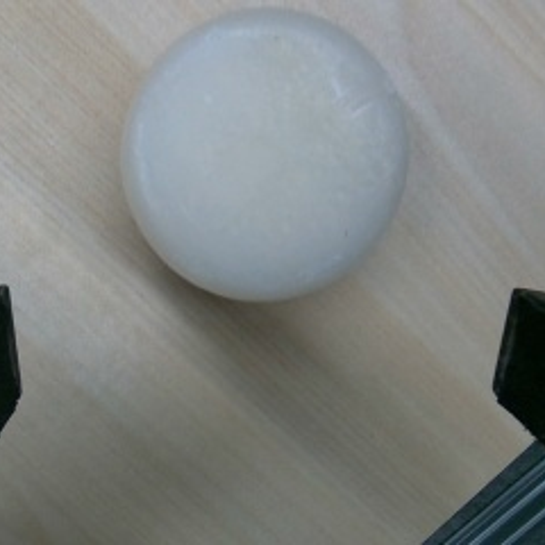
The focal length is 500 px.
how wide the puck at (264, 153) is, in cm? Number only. 6.0
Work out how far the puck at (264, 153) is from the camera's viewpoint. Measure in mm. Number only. 104
